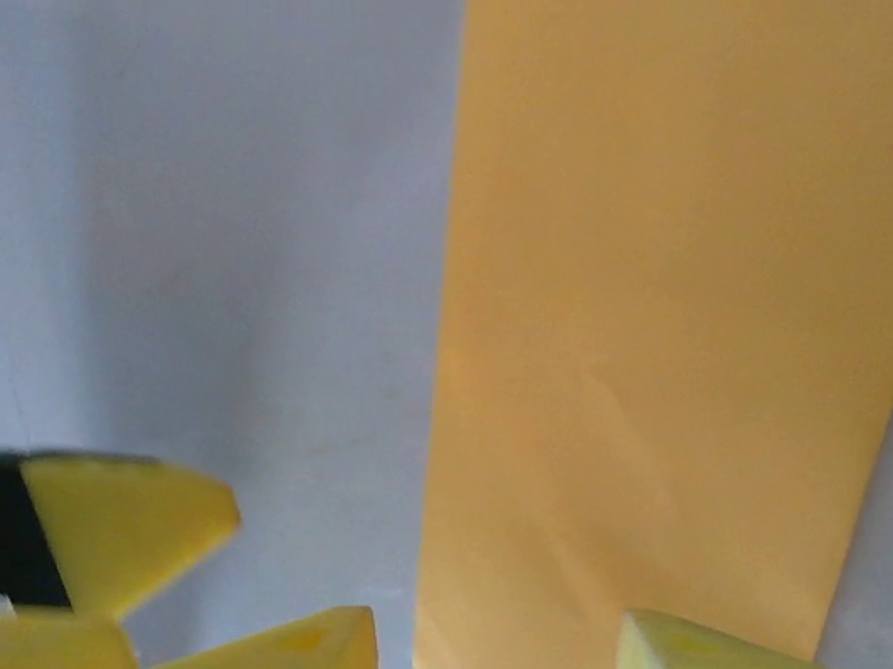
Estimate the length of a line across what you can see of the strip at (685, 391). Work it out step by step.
Actual size ≈ 10.5 cm
Endpoints: (435, 371), (889, 409)
Apparent size = √((889 − 435)² + (409 − 371)²) = 456 px
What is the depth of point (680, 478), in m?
0.144
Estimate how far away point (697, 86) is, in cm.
12.3
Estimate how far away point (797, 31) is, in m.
0.111
